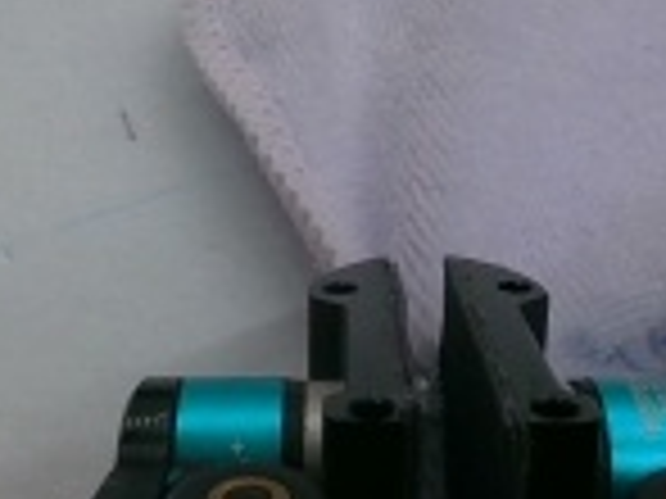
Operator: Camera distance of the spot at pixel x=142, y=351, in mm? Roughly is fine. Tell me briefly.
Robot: Estimated at 115 mm.
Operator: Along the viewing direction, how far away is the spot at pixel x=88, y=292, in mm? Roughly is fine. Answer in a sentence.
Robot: It's about 119 mm away.
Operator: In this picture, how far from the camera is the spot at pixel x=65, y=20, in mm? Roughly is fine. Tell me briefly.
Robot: Around 142 mm.
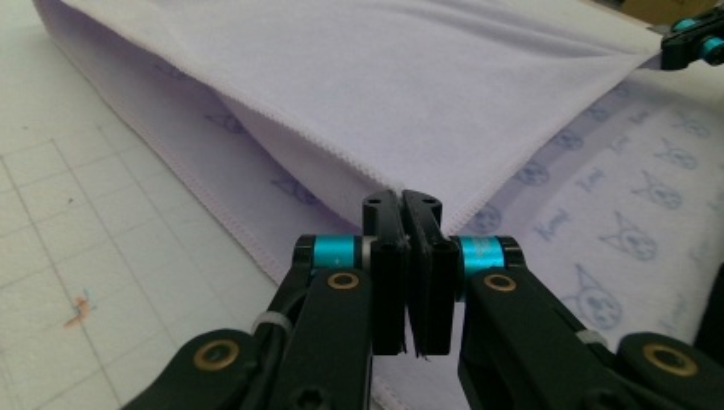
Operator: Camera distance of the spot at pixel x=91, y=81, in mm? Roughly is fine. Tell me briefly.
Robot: Estimated at 210 mm.
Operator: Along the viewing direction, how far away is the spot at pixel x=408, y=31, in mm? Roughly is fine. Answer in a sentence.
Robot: It's about 300 mm away.
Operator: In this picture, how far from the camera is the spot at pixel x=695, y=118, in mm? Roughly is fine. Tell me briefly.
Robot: Around 287 mm.
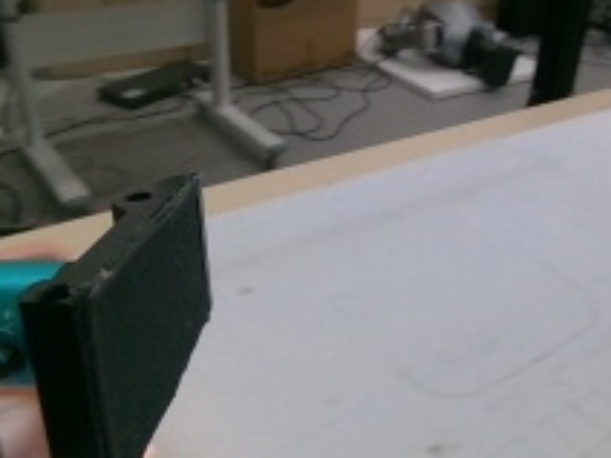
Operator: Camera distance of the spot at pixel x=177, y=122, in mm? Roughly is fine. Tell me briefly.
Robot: Estimated at 2137 mm.
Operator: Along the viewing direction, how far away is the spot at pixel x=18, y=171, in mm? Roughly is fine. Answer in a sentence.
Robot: It's about 1826 mm away.
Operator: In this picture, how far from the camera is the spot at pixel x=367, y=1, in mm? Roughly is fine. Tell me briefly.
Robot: Around 2879 mm.
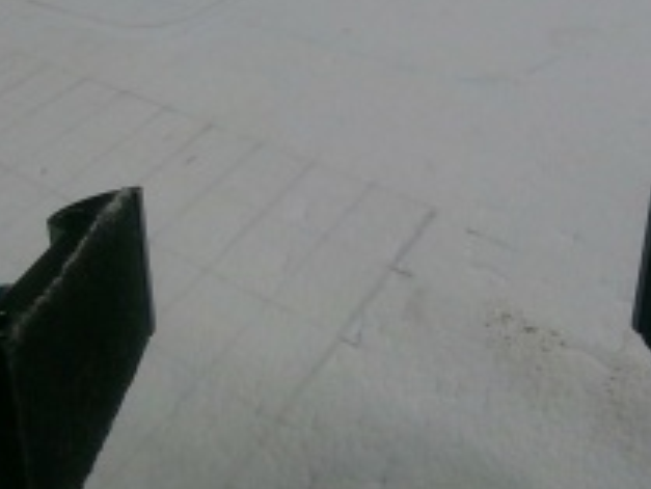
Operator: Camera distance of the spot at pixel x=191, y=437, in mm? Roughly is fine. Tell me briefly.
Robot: Estimated at 138 mm.
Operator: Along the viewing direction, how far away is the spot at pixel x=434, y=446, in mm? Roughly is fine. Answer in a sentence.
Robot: It's about 134 mm away.
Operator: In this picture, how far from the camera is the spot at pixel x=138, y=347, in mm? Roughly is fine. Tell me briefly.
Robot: Around 98 mm.
